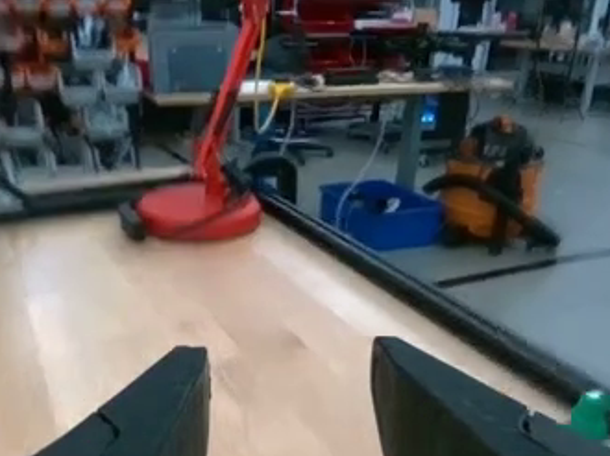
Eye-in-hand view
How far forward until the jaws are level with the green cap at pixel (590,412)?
Approx. 2.7 in.

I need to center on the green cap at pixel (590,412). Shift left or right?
Hmm, right.

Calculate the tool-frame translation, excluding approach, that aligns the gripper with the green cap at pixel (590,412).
You'd move 4.2 in to the right and 2.4 in down.

